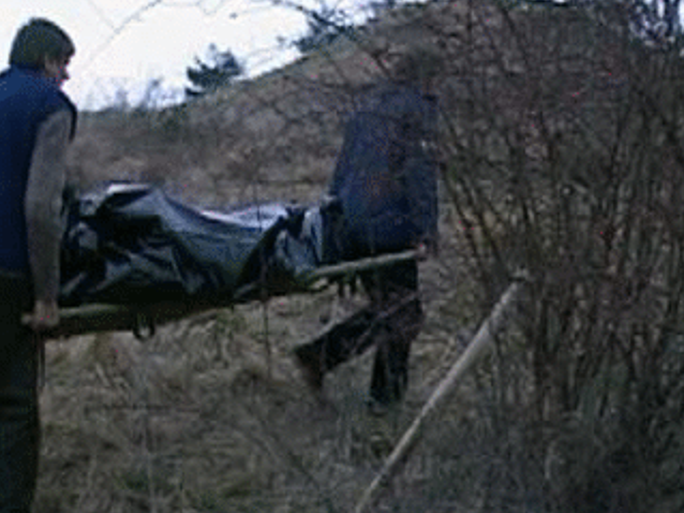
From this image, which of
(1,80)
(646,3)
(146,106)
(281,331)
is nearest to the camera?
(646,3)

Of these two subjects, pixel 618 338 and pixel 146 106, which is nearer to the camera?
pixel 618 338

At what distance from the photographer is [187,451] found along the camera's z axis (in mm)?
8063

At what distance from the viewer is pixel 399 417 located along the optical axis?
280 inches

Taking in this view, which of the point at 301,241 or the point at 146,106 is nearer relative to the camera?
the point at 301,241

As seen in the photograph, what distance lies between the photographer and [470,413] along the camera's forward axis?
6.10 metres

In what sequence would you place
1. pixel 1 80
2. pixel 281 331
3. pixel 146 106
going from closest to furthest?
pixel 1 80 < pixel 281 331 < pixel 146 106

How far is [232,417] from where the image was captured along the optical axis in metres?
8.22

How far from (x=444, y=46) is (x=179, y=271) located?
79.6 inches

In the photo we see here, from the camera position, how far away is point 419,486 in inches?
240

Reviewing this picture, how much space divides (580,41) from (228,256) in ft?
7.33

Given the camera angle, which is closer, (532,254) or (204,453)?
(532,254)

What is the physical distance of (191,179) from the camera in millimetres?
15088

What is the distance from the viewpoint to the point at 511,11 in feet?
19.1

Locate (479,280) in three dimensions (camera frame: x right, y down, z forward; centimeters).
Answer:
(40, 7, 611)

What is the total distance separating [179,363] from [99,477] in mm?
1369

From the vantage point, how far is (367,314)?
734 cm

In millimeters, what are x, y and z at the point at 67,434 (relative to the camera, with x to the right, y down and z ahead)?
(-1090, 707, 8226)

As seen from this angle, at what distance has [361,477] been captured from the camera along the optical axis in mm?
6604

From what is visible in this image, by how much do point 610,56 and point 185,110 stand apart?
33.7ft

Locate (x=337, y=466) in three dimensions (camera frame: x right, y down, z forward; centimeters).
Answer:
(-1, 70, 689)

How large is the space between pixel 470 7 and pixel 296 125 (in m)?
0.84

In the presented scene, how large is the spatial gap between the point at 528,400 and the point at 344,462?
115 centimetres
